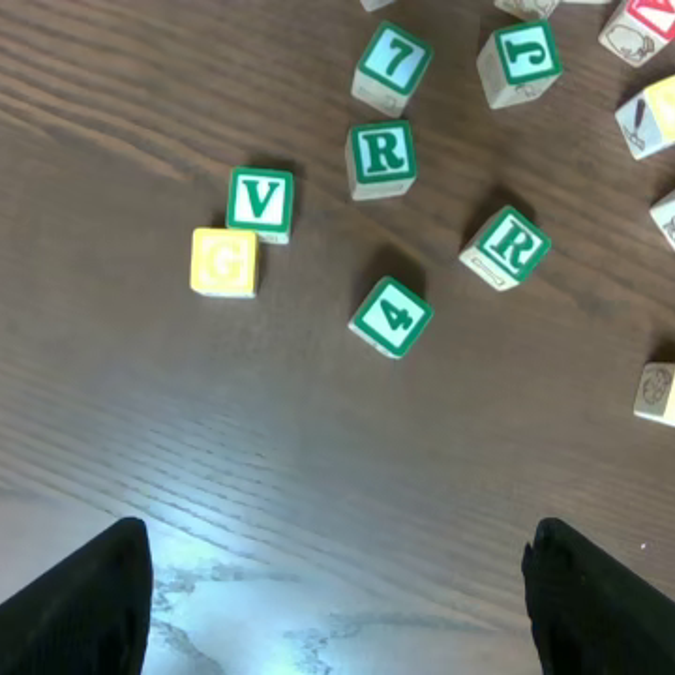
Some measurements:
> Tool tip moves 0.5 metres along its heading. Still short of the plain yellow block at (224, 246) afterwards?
No.
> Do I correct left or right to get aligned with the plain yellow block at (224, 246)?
I'm going with left.
